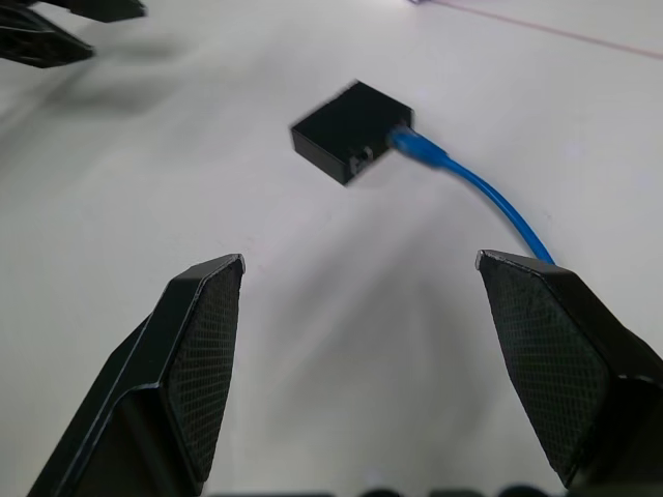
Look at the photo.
Please tell me the depth of pixel (x=419, y=382) as seen from the camera. I need it in cm.
15.1 centimeters
Depth to pixel (x=439, y=171), please. I need it in cm.
21.4 centimeters
What's the straight distance from pixel (x=419, y=382) over to pixel (x=579, y=420), in cm?
9.0 centimeters
What's the z-distance of pixel (x=168, y=354) from the camera, in cm?
6.1 centimeters
Camera distance of pixel (x=485, y=280), in cm?
10.2 centimeters
Estimate depth: pixel (x=337, y=374). I need it in cm.
16.2 centimeters
What's the spatial distance between pixel (x=411, y=433) and pixel (x=168, y=354), in cm?
10.6 centimeters
